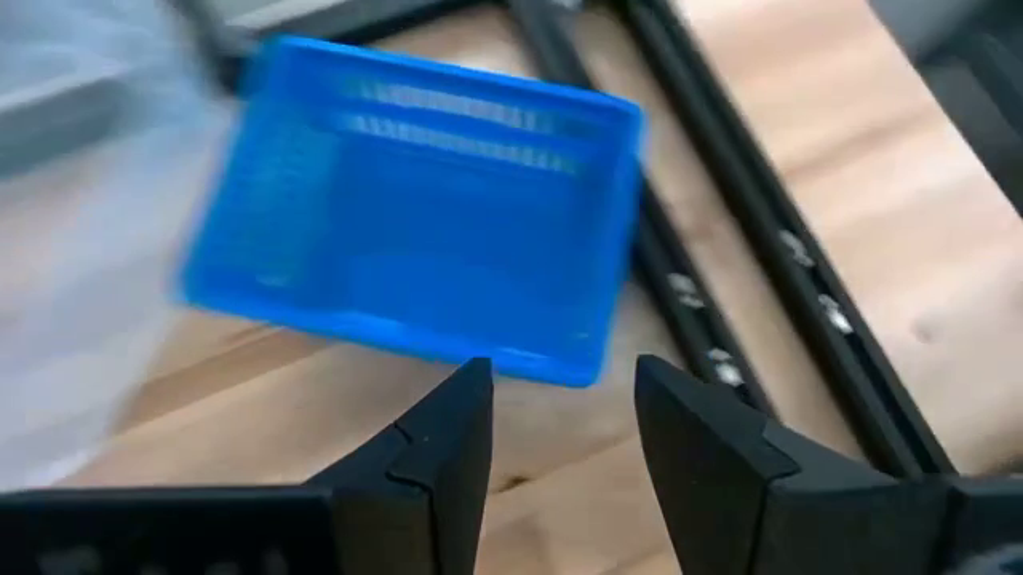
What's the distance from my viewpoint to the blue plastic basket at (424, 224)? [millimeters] Close to 256 millimeters.
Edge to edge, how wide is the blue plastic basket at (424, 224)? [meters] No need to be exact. Looks like 0.17 meters.
